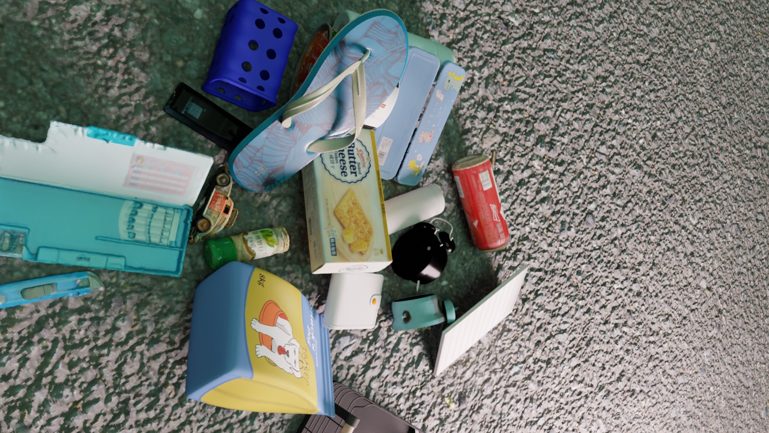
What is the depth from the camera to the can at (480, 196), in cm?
97.3
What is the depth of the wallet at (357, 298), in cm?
83.4
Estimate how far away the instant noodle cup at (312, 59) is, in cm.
77.7
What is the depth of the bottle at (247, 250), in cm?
75.6
